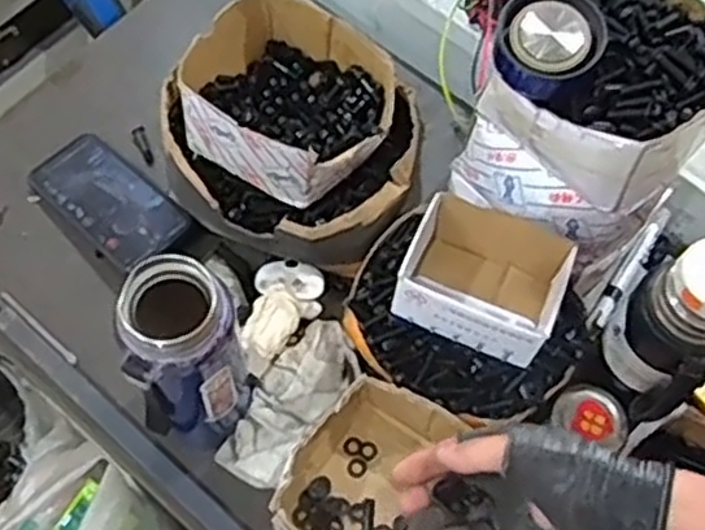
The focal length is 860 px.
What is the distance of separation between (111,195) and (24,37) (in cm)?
29.9

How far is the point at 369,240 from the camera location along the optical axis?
0.755m

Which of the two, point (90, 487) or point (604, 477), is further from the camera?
point (90, 487)

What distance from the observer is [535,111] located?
1.894 feet

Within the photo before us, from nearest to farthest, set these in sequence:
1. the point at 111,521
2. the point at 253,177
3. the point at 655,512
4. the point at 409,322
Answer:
the point at 655,512 < the point at 409,322 < the point at 253,177 < the point at 111,521

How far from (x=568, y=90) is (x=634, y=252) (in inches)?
10.54

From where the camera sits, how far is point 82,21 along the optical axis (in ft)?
3.234

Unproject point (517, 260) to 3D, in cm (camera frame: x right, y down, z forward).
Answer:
(13.1, -0.4, 68.3)

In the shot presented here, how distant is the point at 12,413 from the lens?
2.815 feet

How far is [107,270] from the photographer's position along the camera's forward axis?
2.562 feet

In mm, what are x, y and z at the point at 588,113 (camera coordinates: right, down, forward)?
(160, -102, 582)

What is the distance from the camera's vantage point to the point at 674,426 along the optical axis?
687 millimetres

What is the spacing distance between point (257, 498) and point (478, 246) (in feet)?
0.906

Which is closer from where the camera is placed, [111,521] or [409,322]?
[409,322]

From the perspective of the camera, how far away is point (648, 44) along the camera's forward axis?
0.600m

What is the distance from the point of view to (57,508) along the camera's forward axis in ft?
2.832

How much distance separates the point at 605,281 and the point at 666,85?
0.246m

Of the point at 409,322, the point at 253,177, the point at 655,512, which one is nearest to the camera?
the point at 655,512

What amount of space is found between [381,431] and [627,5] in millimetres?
385

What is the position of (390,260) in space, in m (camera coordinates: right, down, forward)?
(0.031, -0.004, 0.707)

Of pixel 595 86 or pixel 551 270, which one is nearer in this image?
pixel 595 86

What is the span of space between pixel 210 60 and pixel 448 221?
254 mm

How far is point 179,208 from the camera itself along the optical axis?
0.794 metres
